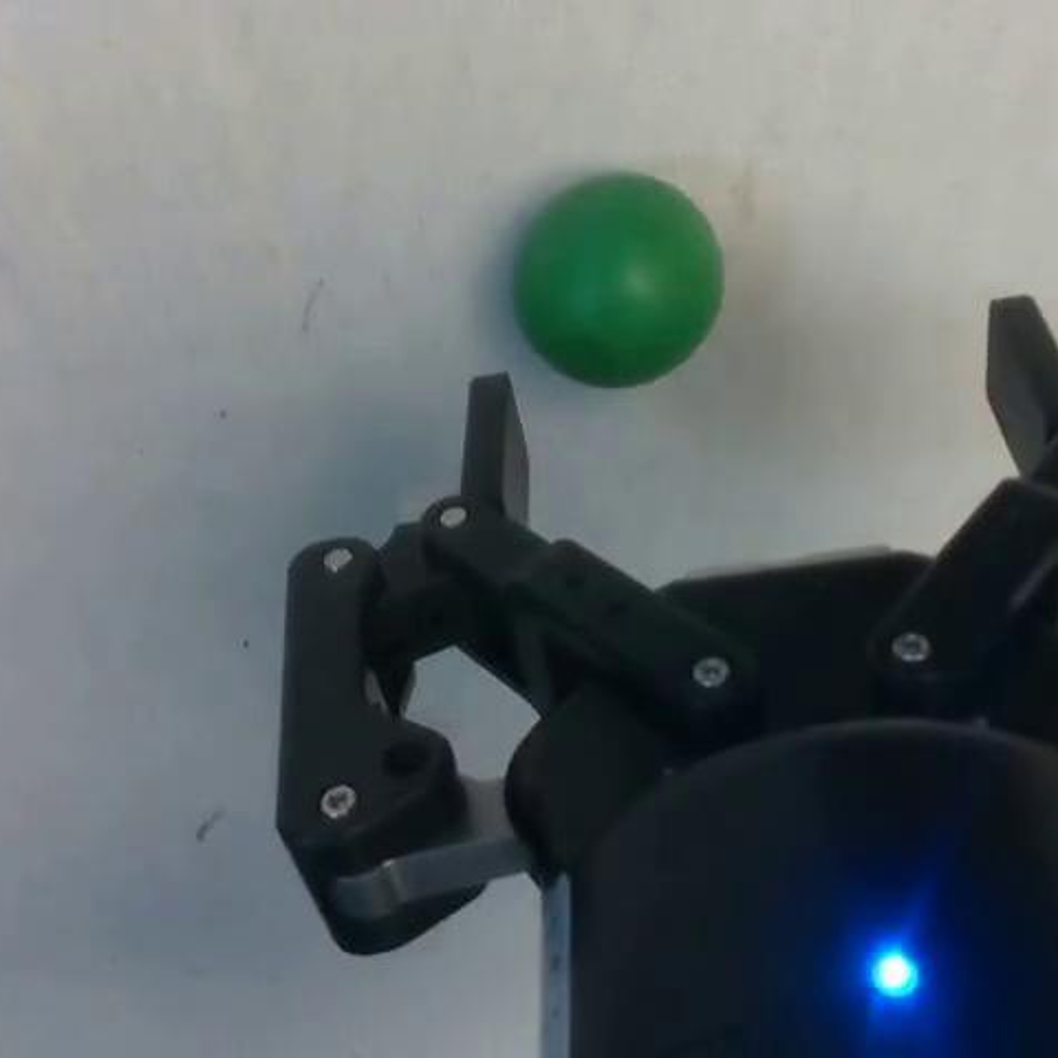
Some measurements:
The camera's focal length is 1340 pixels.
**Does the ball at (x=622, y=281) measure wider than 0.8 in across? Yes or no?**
Yes

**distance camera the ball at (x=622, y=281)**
26.0 cm

